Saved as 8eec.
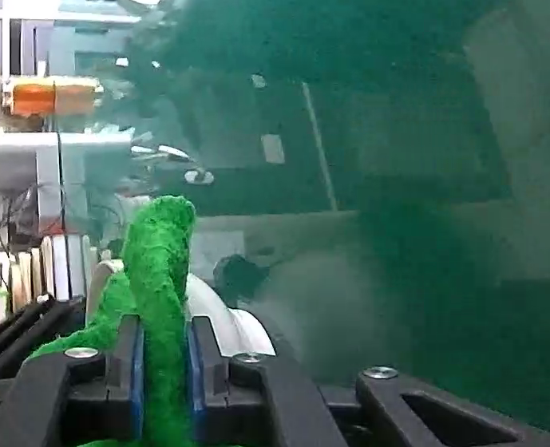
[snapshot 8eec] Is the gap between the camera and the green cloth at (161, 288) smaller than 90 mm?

No.

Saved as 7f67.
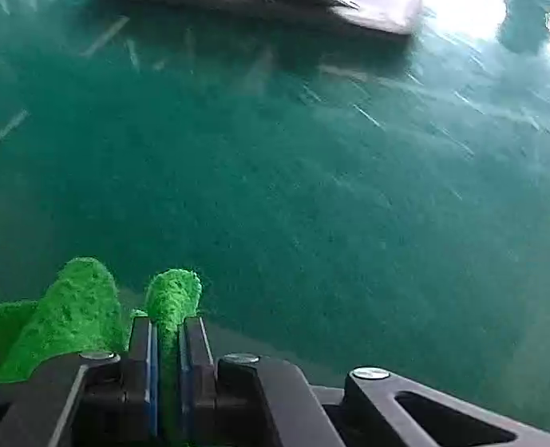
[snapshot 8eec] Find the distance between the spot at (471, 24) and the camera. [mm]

Its depth is about 136 mm.

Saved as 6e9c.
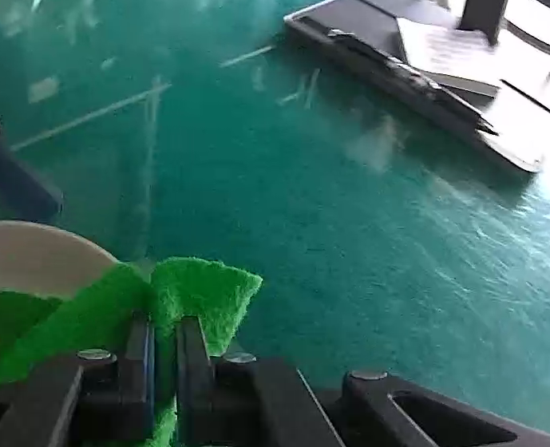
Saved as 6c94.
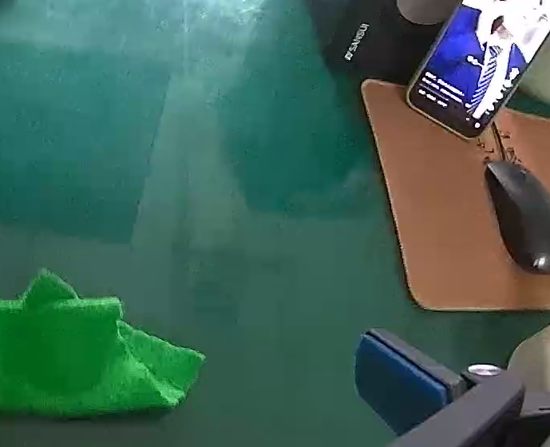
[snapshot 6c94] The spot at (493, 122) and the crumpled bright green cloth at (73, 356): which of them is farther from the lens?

The spot at (493, 122) is farther.

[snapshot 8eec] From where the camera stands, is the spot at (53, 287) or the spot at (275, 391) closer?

That would be the spot at (275, 391).

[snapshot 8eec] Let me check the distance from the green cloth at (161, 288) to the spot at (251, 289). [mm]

Straight line: 115 mm.

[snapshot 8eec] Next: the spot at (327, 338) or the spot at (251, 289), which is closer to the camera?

The spot at (327, 338) is closer to the camera.

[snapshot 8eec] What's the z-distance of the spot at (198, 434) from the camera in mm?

96 mm.

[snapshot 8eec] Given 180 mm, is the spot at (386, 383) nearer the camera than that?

Yes.

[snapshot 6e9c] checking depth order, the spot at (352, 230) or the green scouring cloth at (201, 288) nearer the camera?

The green scouring cloth at (201, 288), I think.

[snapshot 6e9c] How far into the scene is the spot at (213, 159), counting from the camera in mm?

The camera is 343 mm from the spot at (213, 159).

